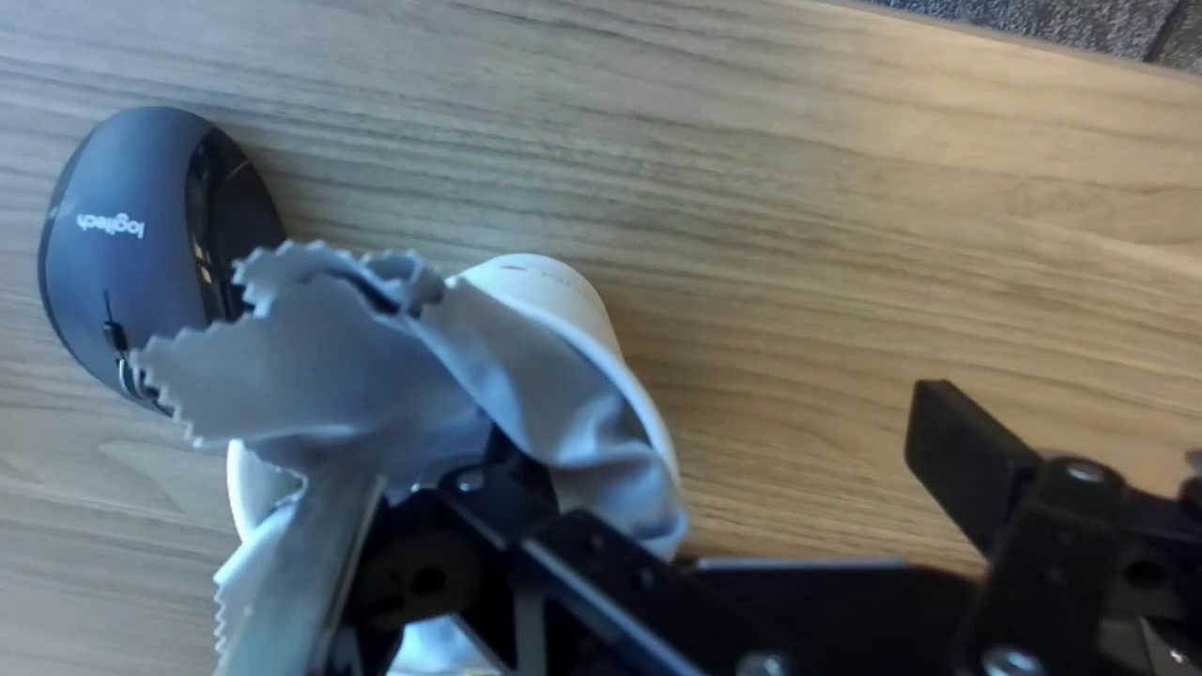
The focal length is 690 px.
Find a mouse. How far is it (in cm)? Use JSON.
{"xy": [161, 214], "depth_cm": 19.7}
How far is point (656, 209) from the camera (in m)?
0.226
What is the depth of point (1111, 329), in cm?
22.7
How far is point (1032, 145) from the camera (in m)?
0.213
